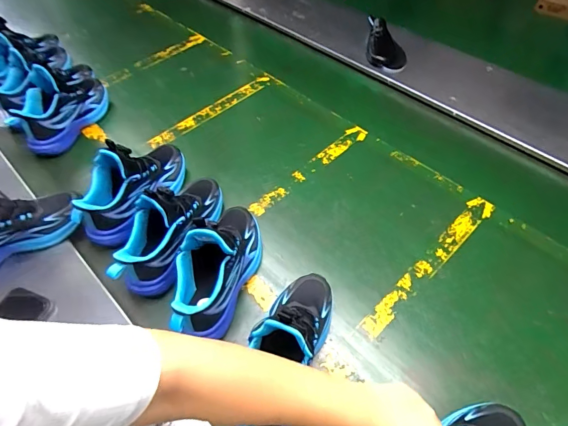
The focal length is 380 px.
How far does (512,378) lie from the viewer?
53.2 cm

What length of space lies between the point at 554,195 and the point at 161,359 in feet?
2.682

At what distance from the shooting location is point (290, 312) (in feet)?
1.496

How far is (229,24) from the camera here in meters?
1.214

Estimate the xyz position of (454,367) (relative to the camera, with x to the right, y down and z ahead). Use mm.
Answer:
(247, 223, 547)

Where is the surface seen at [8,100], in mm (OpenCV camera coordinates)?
(-588, -241, 807)

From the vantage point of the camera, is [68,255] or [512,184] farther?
[512,184]

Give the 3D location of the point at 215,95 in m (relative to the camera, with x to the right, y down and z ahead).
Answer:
(-0.173, -0.296, 0.951)

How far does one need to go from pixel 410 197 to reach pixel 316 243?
21.0 centimetres

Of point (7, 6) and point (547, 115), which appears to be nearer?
point (547, 115)

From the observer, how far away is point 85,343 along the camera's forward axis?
26.2 centimetres

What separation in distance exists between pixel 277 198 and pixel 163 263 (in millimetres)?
255

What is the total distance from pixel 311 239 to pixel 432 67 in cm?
56.5

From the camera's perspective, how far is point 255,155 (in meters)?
0.820

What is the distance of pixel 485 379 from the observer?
533mm

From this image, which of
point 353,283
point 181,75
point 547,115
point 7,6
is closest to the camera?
point 353,283

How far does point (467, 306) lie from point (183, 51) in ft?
3.158

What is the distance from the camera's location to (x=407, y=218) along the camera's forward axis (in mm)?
698

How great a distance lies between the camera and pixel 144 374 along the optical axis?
0.265 metres

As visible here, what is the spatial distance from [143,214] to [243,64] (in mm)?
601

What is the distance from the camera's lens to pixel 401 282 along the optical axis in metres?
0.622

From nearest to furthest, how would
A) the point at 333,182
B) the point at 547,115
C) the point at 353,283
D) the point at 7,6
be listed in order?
the point at 353,283
the point at 333,182
the point at 547,115
the point at 7,6

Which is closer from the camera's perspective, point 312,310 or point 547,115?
point 312,310
